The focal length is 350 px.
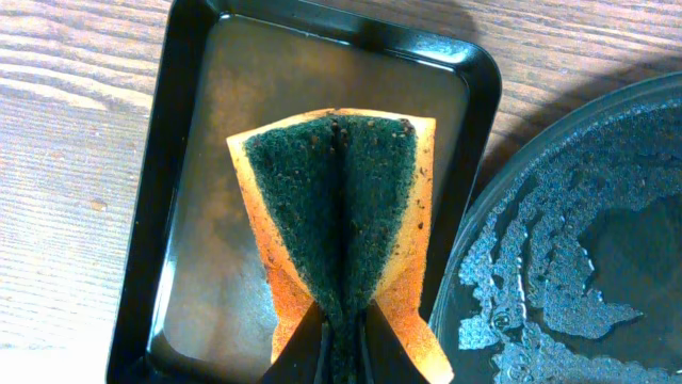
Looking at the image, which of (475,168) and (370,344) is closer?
(370,344)

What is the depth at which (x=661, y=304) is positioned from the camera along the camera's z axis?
0.776 feet

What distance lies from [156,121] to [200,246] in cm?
9.1

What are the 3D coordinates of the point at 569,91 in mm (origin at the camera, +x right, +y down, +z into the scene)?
(147, -67, 225)

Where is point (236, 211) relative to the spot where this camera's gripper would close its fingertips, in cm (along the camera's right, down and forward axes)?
(-7.4, -2.1, 14.3)

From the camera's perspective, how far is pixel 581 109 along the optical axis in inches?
8.26

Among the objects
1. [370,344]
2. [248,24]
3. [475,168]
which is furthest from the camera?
[248,24]

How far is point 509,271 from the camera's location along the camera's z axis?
0.24 metres

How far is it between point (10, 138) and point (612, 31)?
0.41 metres

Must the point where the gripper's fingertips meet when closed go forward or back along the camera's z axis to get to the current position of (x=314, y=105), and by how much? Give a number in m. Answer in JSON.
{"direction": "forward", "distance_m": 0.132}

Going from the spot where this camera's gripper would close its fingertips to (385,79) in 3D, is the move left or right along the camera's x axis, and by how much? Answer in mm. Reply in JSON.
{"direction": "right", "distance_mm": 27}

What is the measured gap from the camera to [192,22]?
0.20 meters

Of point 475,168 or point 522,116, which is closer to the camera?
point 475,168

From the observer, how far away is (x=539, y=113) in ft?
0.74

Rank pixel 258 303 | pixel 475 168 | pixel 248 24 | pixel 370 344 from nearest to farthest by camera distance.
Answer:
1. pixel 370 344
2. pixel 475 168
3. pixel 248 24
4. pixel 258 303

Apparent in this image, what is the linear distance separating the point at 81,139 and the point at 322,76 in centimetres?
17.4

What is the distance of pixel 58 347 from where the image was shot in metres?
0.26

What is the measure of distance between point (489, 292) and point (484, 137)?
0.11 metres

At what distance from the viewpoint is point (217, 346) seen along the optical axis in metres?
0.25

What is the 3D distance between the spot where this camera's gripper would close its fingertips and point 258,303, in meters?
0.17

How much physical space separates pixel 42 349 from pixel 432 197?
1.022 feet

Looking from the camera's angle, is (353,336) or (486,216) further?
(486,216)

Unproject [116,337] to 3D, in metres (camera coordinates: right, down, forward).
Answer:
(-0.142, 0.090, 0.214)

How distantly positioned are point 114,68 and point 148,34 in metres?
0.03

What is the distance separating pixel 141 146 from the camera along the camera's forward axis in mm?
238

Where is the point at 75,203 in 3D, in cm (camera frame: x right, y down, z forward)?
(-19.3, 0.7, 24.5)

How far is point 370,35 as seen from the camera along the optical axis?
210mm
